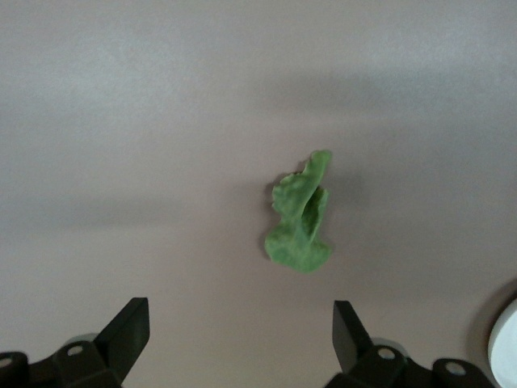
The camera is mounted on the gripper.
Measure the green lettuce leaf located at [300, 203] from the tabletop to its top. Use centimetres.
4
